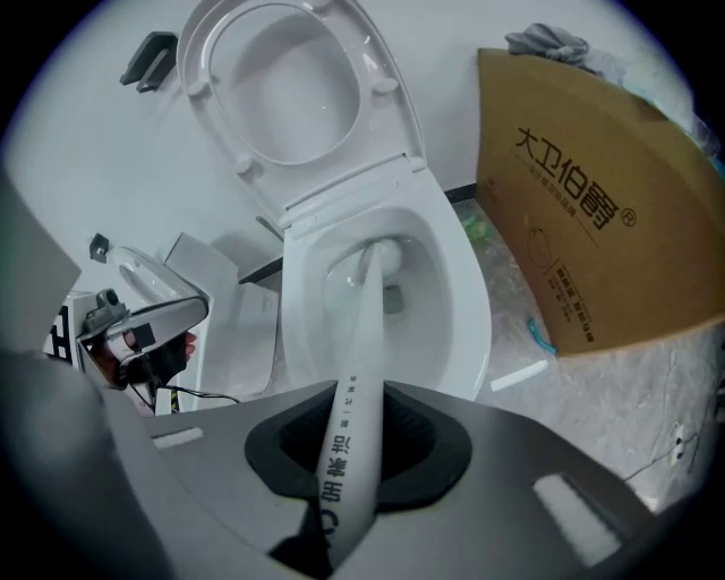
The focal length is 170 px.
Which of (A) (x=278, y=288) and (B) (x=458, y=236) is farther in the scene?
(A) (x=278, y=288)

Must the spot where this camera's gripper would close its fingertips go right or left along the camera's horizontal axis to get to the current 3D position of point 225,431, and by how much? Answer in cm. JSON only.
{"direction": "left", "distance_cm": 4.3}

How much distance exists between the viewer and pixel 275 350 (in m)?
0.848

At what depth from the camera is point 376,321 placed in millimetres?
129

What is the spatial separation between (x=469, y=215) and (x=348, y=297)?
705 mm

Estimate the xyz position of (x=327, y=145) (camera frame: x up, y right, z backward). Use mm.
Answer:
(324, -74, -304)

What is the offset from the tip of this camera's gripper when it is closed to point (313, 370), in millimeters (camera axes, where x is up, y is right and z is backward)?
(-71, -70, -149)

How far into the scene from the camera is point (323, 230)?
36.9 cm

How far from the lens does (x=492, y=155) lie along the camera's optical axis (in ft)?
1.426

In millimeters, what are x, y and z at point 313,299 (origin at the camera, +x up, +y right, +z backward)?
(-12, -99, -343)

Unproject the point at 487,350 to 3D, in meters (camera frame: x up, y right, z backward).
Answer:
(-0.068, 0.149, -0.172)

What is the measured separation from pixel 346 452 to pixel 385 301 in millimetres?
489

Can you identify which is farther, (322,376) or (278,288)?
(278,288)

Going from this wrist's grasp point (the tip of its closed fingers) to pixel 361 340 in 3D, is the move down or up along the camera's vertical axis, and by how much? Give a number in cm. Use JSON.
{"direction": "up", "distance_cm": 2.1}

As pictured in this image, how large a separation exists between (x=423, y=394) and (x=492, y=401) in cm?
61.8

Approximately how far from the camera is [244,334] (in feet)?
2.328

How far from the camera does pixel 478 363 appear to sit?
0.171 meters

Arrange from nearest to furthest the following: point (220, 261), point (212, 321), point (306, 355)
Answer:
point (306, 355) → point (212, 321) → point (220, 261)

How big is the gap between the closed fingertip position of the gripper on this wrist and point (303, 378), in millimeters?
192

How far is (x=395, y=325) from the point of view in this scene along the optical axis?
49.7cm

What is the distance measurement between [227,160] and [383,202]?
34.1 cm

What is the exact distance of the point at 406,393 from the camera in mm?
83

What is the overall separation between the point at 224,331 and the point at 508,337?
1.084m

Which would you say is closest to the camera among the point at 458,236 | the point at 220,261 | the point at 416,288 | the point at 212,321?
the point at 458,236

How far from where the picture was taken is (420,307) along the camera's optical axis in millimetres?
432

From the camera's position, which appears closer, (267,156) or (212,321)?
(267,156)

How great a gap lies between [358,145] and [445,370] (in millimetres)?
409
